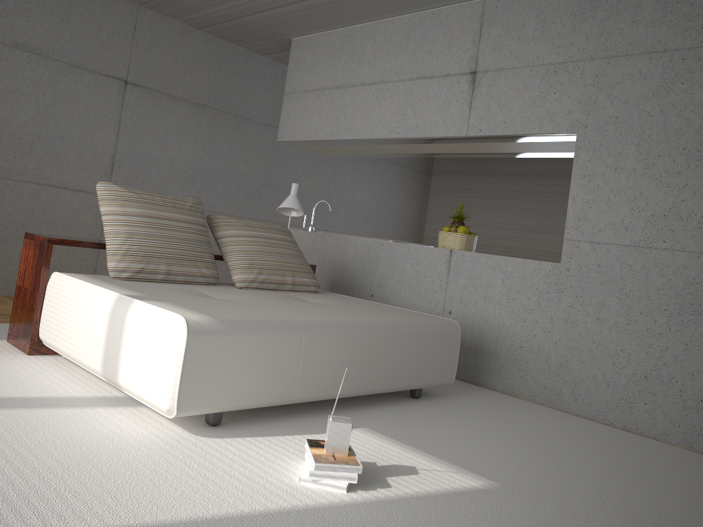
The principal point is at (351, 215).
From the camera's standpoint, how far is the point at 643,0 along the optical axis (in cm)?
419

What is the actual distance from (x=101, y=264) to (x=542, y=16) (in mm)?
4879

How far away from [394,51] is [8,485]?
15.5ft

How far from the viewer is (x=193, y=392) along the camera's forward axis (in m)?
2.64

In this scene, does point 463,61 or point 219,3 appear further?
point 219,3

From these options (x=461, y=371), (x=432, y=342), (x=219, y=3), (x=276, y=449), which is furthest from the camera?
(x=219, y=3)

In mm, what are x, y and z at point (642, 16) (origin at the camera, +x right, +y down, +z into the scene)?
(2008, -1370, 4181)

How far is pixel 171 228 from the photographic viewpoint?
4.03m

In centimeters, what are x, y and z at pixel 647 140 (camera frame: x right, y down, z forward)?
(197, -50, 405)

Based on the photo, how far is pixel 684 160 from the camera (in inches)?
153

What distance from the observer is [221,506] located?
2.04m

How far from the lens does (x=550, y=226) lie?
28.8ft

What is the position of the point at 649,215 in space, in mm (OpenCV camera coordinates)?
(1952, 1, 3981)

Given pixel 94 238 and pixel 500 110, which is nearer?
pixel 500 110

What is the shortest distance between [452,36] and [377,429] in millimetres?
3501

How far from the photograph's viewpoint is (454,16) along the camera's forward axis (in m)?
5.31

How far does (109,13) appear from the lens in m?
6.25

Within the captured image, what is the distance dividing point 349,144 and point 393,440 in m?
3.75

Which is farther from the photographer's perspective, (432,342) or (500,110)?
(500,110)

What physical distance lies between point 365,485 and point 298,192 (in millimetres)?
6062

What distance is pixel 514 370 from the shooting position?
14.7ft

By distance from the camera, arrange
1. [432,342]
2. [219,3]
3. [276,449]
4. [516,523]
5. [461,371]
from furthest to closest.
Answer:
[219,3], [461,371], [432,342], [276,449], [516,523]

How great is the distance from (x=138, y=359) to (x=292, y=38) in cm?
485
